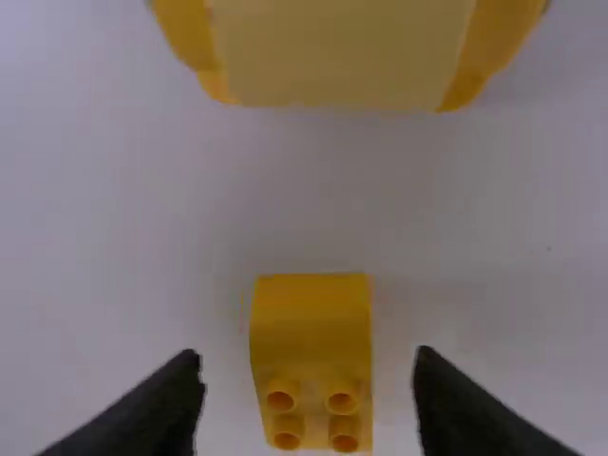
What do the fingertips have to move, sideways, up/down and forward/back, to reach the pale yellow block near (x=385, y=54)? Round it. Don't use digits.
=> right by one centimetre, up by seven centimetres, back by two centimetres
